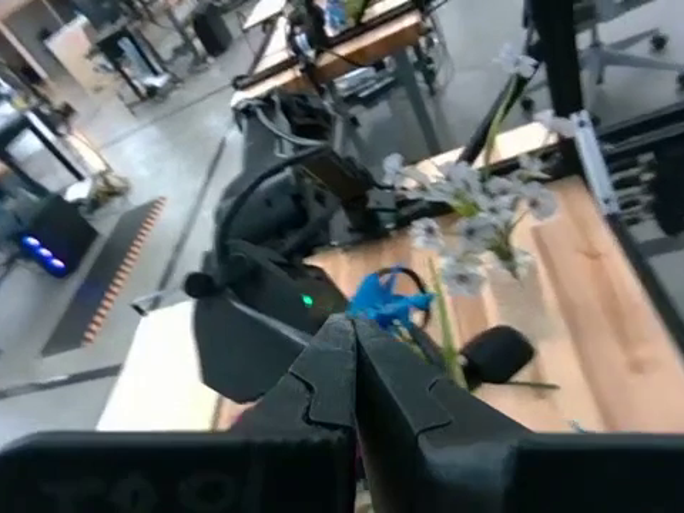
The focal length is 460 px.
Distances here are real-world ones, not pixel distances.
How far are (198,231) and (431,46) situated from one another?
6.337 feet

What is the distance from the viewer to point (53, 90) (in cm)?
513.4

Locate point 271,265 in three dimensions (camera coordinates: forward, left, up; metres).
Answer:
(0.245, 0.038, -0.005)

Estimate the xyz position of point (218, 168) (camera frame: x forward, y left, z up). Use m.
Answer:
(3.586, 0.976, 0.690)

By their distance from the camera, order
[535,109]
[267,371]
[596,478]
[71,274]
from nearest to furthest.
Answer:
1. [596,478]
2. [267,371]
3. [535,109]
4. [71,274]

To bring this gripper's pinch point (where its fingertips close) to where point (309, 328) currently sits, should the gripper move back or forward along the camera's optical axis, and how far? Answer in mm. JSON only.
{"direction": "forward", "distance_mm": 114}

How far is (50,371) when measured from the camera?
8.598ft

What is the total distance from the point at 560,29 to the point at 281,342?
0.594m

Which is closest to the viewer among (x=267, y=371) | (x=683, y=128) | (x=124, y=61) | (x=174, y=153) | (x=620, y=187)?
(x=267, y=371)

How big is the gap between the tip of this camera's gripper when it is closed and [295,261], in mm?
180

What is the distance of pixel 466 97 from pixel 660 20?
3.378ft

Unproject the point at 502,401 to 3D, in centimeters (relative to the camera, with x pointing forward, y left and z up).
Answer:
(55.4, -18.9, -17.1)

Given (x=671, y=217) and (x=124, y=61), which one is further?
(x=124, y=61)

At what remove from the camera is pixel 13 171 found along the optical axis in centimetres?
341.7

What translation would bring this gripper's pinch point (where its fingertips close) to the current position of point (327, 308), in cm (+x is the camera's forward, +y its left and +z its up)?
(15.0, 1.2, -0.9)

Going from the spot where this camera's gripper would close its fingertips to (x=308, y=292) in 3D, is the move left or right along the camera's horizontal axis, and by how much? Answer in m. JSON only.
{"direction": "left", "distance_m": 0.022}

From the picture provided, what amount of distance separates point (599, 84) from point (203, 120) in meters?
3.444

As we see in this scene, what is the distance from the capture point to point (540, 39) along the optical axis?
61.8 centimetres

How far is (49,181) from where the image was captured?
4244 mm

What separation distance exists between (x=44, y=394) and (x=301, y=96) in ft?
9.031

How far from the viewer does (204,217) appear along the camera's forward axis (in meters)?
3.123

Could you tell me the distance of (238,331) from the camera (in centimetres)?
23.2

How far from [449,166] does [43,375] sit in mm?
2987

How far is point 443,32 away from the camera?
3.512 m

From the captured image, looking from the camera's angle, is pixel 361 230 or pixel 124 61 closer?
pixel 361 230

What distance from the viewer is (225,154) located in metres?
3.708

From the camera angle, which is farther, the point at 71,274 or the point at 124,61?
the point at 124,61
